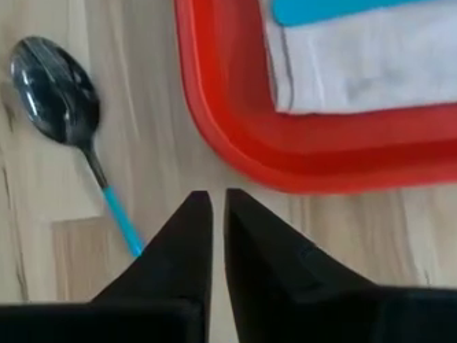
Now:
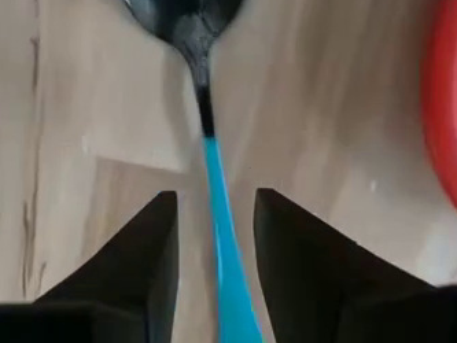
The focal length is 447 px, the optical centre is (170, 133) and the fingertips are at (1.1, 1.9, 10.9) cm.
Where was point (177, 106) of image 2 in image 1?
[86, 178]
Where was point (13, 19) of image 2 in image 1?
out of view
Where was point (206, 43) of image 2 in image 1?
[88, 137]
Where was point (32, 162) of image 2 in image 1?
[15, 236]
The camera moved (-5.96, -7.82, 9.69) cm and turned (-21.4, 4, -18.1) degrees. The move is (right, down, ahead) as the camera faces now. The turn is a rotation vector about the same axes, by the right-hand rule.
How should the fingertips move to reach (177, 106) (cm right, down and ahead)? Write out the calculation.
In image 1: (86, 178)
Lens distortion: small
Corrected for the turn = (86, 178) rotated by (21.4, -4, 18.1) degrees = (66, -26)
Parallax in y = -26 - 106 = -132 px
Pixels from centre = -26 - 133 = -159 px
Depth = (focal length · move down - pixels from centre · move ahead) / parallax = (447 · (-7.82) - (-159) · 9.69) / (-132) = (-3495.54 - (-1540.71)) / (-132) = -1954.83 / (-132) = 14.8 cm
Right of the camera = (x - centre x) · depth / focal length = (177 - 170) · 14.8 / 447 = 0.2 cm
Down from the camera = (y - centre y) · depth / focal length = (106 - 133) · 14.8 / 447 = -0.9 cm
From the fingertips = (right, down, depth) - fingertips = (0.2, -0.9, 14.8) - (1.1, 1.9, 10.9) = (-0.9, -2.8, 3.9) cm
Would closing now pinch that exact spot? no
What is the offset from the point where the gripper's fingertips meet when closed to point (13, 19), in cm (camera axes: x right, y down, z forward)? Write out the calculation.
In image 1: out of view, so can't triangulate
Depth by eye ≈ 14.4 cm
Right of the camera = (x - centre x) · depth / focal length = (13 - 170) · 14.4 / 447 = -5.1 cm
Down from the camera = (y - centre y) · depth / focal length = (19 - 133) · 14.4 / 447 = -3.7 cm
From the fingertips = (right, down, depth) - fingertips = (-5.1, -3.7, 14.4) - (1.1, 1.9, 10.9) = (-6.2, -5.6, 3.5) cm
Would closing now pinch that exact spot? no
